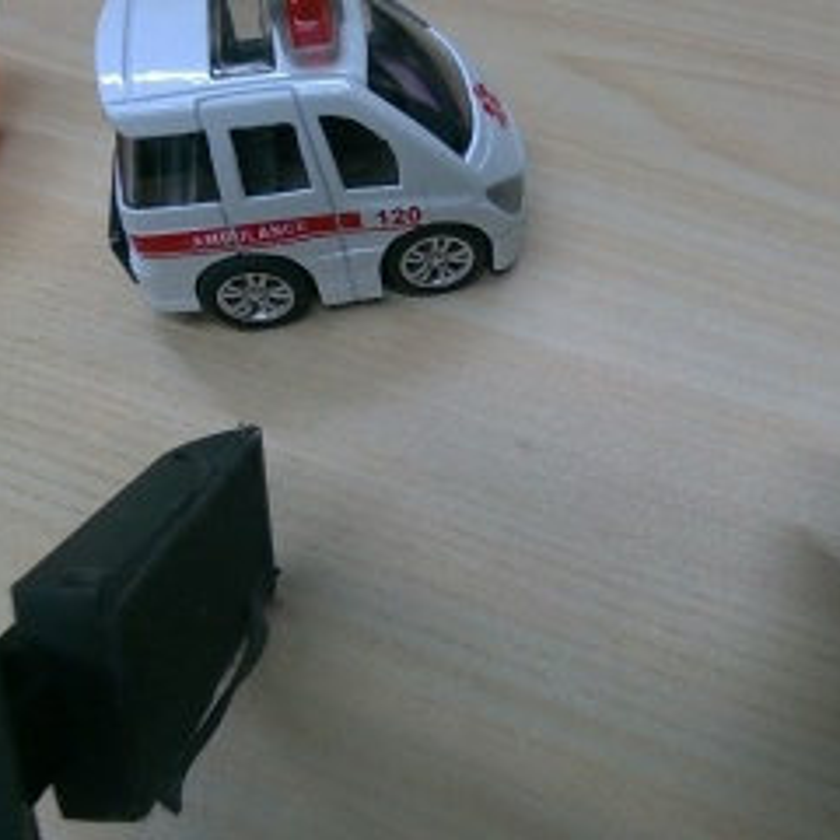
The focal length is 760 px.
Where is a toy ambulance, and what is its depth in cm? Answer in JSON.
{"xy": [323, 148], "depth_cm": 10.1}
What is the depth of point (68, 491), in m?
0.109
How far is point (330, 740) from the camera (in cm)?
9.3
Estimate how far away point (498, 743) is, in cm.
9.3
